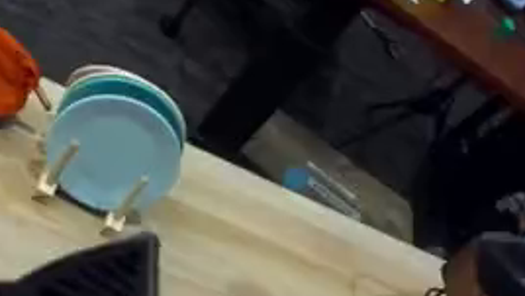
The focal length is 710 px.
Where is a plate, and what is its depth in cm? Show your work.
Position in the image: (122, 132)
Opposite edges: (47, 152), (181, 152)
Size in the image = 181 - 47 = 134 px
Physical size ≈ 11.4 cm
Depth = focal length × physical size / size in the image = 710 × 11.4 / 134 = 60.4 cm
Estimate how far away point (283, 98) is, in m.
1.928
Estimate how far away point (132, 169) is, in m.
0.614
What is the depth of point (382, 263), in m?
0.826
